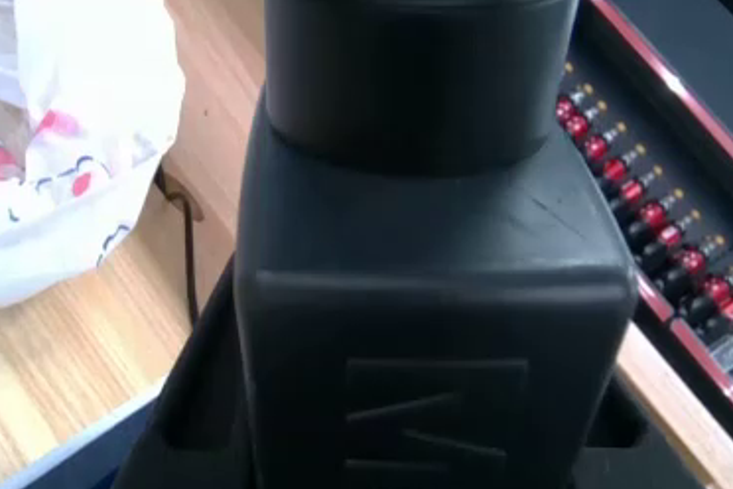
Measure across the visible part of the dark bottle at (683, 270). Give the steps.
Physical size ≈ 20.6 cm
Opposite edges: (666, 294), (708, 237)
Size in pixels = √((708 − 666)² + (294 − 237)²) = 71 px
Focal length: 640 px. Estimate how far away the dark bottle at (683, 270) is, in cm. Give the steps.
Depth = focal length × physical size ÷ size in pixels = 640 × 20.6 ÷ 71 = 185.7 cm
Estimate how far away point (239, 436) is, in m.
0.08
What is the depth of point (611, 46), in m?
1.86
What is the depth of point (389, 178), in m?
0.07
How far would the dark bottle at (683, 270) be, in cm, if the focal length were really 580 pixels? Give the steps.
Depth = focal length × physical size ÷ size in pixels = 580 × 20.6 ÷ 71 = 168.3 cm
